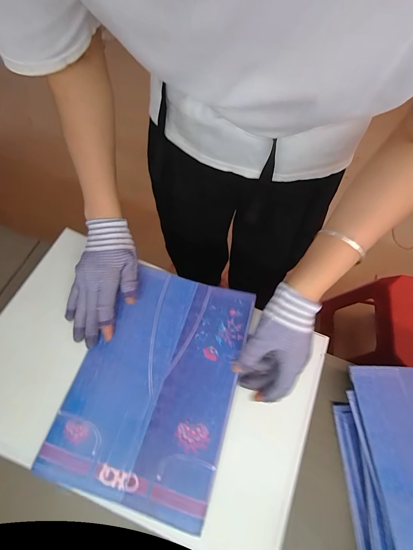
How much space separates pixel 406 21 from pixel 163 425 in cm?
41.3

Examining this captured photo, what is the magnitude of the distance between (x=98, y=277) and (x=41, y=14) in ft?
0.853

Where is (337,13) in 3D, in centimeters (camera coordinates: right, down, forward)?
(7.6, -15.2, 16.1)

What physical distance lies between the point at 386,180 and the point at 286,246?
297 millimetres

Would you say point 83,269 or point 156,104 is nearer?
point 83,269

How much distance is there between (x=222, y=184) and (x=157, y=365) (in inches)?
12.71

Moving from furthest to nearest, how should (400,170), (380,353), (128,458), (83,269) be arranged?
(380,353)
(83,269)
(128,458)
(400,170)

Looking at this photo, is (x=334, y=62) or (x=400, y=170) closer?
(x=334, y=62)

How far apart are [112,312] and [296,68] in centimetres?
32.4

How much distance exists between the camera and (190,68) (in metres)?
0.223

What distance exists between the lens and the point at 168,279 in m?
0.419

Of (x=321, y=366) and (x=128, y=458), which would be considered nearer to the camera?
(x=128, y=458)

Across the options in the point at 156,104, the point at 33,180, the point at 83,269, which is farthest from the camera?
the point at 33,180

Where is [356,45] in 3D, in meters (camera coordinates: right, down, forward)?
(0.095, -0.146, 0.176)

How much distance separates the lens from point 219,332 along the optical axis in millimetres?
387

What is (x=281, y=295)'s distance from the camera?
309 mm

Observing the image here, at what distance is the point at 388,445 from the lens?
12.74 inches

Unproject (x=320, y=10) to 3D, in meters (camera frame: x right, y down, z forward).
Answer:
(0.066, -0.154, 0.161)

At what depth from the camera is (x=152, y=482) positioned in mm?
317

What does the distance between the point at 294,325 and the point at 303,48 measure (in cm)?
24.1

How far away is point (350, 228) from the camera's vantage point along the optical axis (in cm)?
32.0

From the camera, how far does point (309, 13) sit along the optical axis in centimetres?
16.3

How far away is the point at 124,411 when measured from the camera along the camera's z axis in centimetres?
34.9
